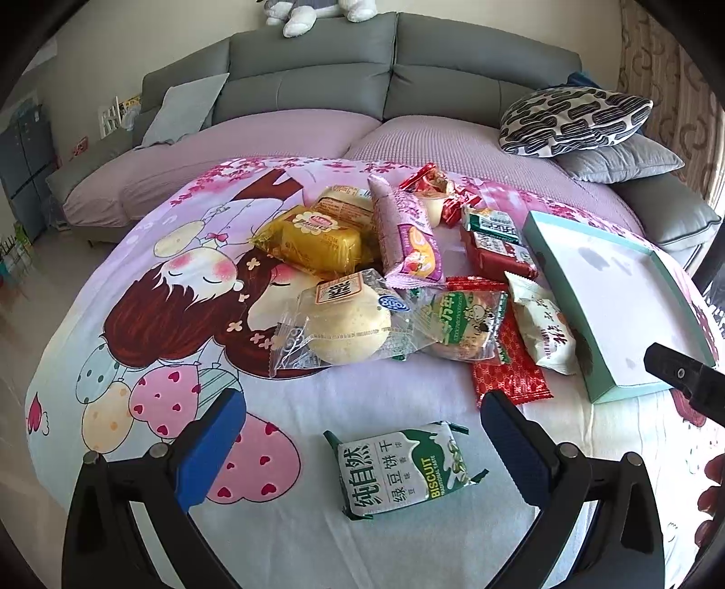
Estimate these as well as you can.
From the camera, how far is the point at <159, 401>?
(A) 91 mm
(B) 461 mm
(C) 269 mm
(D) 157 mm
D

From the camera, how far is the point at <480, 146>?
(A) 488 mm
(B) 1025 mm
A

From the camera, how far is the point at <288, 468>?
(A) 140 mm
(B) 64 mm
A

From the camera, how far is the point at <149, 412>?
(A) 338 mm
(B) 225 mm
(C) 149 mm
C

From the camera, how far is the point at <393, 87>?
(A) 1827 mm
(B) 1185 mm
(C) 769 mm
C

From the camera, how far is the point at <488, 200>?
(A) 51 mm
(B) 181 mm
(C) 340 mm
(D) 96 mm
C

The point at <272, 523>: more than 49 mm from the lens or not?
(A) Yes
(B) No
A

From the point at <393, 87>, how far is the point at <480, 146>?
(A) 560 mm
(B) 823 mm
A

